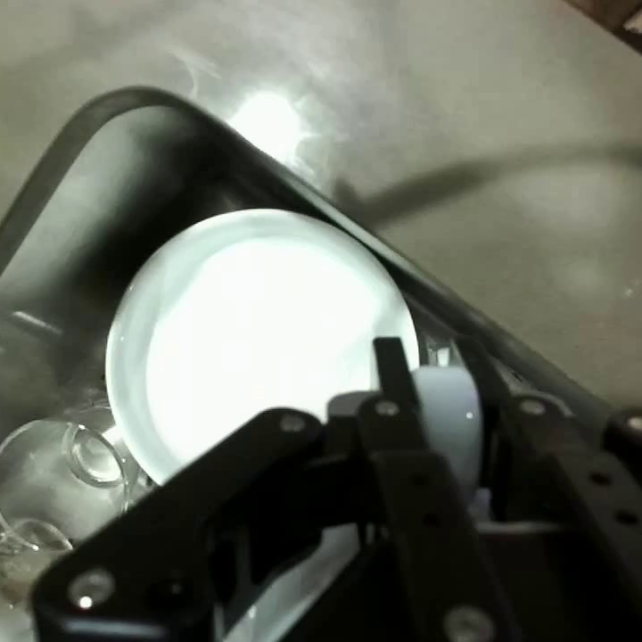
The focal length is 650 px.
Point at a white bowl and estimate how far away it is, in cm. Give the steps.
Position in the image: (261, 300)
Endpoints: (107, 382), (385, 271)
Span in pixels = √((385 - 107)² + (382 - 271)²) = 299 px
Real span ≈ 15.4 cm
Depth = focal length × real span / span in pixels = 650 × 15.4 / 299 = 33.5 cm
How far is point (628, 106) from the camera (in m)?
0.206
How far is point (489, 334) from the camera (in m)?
0.223
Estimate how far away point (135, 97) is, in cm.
22.4
